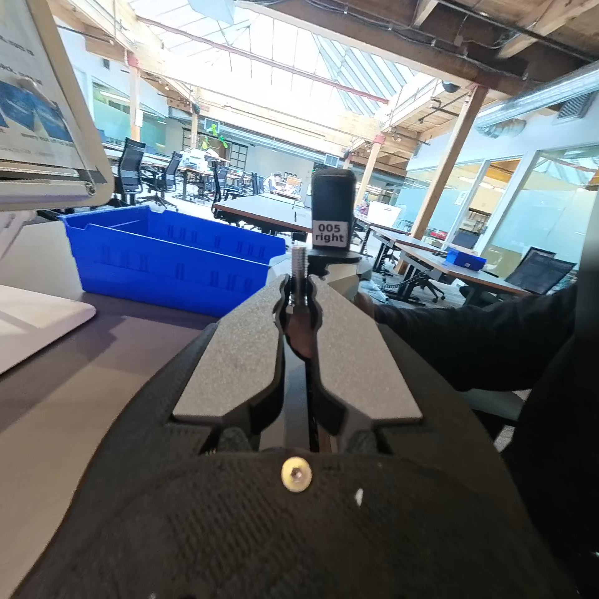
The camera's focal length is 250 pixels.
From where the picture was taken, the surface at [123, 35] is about 4.75 meters away.
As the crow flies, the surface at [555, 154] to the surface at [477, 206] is 1.21 meters.
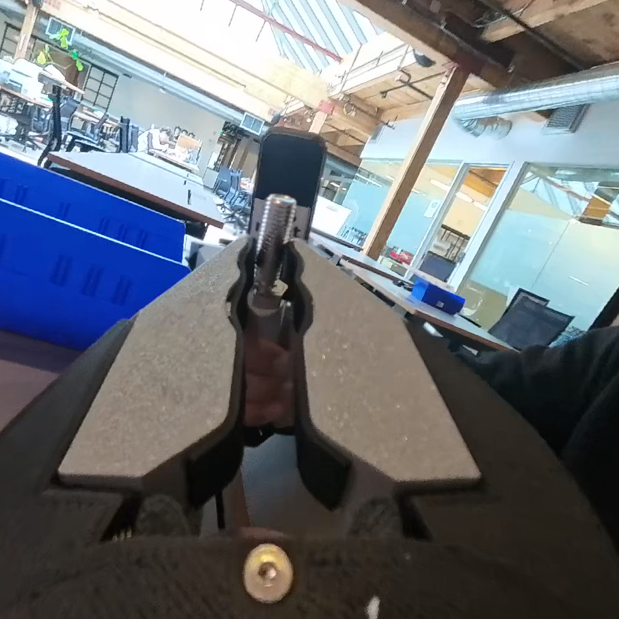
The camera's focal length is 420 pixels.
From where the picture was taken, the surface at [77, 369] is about 0.08 meters away.
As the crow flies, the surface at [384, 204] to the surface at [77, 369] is 4.93 meters.
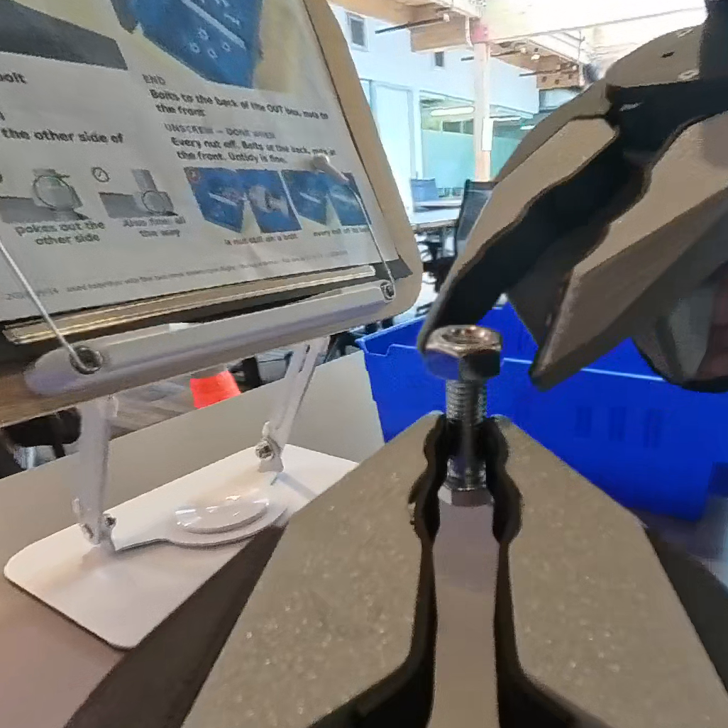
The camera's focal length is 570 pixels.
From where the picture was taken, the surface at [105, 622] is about 0.32 meters away.
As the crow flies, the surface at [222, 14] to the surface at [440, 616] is 0.36 meters.
